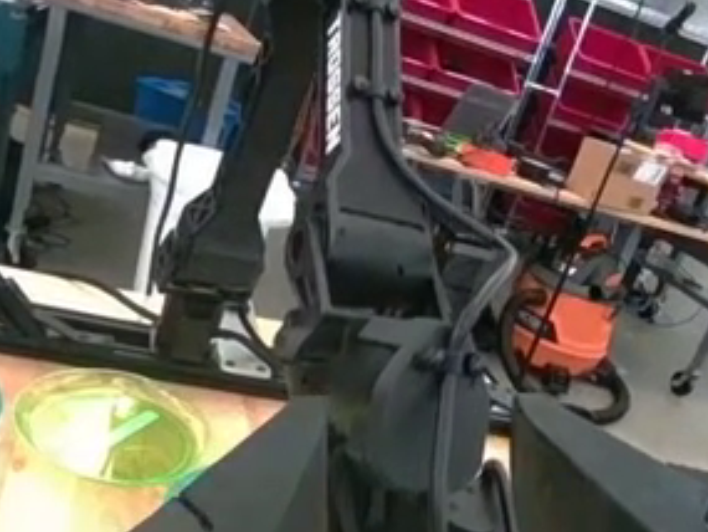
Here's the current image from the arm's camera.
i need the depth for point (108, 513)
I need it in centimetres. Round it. 54
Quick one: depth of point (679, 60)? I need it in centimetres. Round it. 472
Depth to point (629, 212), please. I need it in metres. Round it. 3.30
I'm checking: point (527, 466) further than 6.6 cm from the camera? Yes.
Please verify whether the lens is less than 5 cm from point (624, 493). No.
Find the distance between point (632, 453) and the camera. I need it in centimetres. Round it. 9
